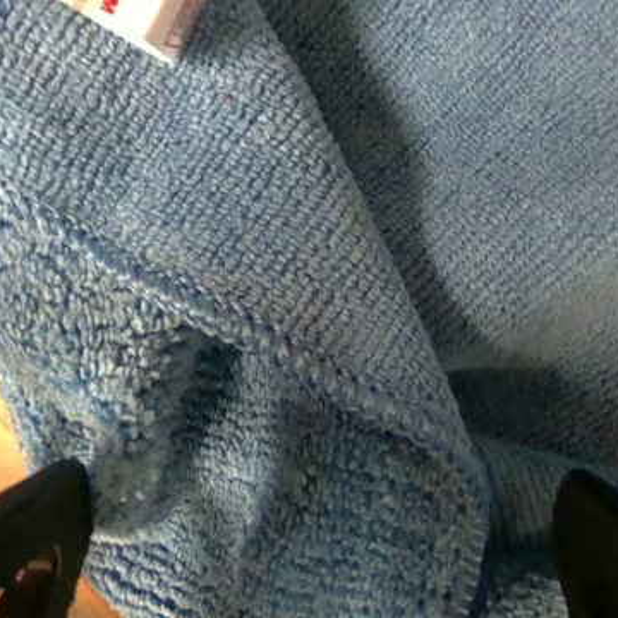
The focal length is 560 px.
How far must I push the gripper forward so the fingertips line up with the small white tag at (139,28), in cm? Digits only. 1.9
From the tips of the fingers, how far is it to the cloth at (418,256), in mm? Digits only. 50
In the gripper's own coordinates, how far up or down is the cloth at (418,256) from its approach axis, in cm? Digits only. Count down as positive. -3.6
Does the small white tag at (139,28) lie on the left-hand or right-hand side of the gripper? left
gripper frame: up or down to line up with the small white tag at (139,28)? up
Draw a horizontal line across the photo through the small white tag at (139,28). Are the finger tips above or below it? below
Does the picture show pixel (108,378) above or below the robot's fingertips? above
